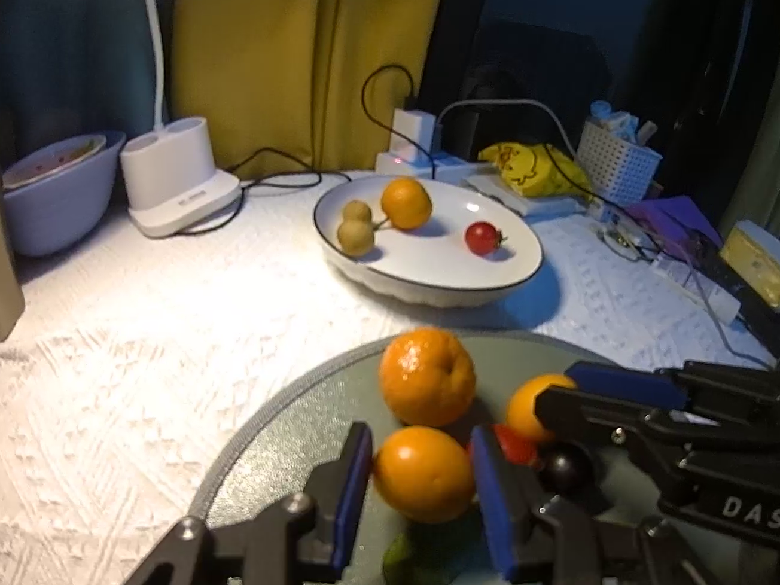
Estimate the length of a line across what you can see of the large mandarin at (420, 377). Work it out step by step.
True span: about 4.2 cm
Edges: (378, 377), (475, 377)
Span in pixels = 475 - 378 = 97 px
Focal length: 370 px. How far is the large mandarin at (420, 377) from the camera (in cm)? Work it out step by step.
Distance = focal length * true span / span in pixels = 370 * 4.2 / 97 = 16.0 cm
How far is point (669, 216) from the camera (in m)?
0.413
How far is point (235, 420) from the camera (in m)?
0.154
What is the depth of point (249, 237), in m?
0.261
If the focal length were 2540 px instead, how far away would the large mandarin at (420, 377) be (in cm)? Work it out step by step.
Distance = focal length * true span / span in pixels = 2540 * 4.2 / 97 = 110.0 cm
